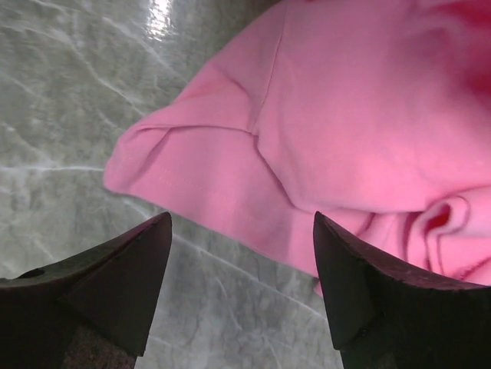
Query: Does reaching the pink cloth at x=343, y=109 mean moving the hand left or right?
Result: Right
Query: How far does the hand need to go straight ahead to be even with the pink cloth?
Result: About 5.4 centimeters
